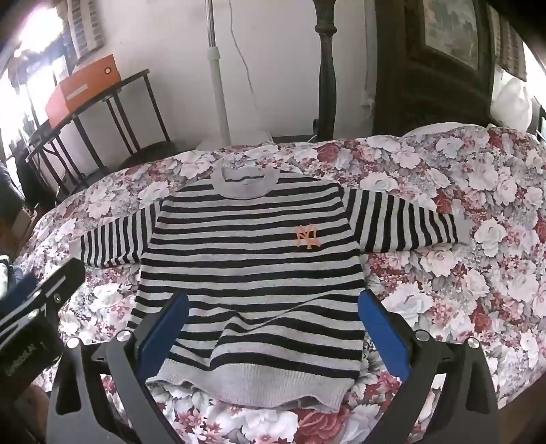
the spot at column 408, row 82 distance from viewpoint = 45.7 cm
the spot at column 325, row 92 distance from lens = 51.1 cm
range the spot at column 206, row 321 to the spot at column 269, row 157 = 37.1 cm
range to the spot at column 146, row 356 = 6.3 cm
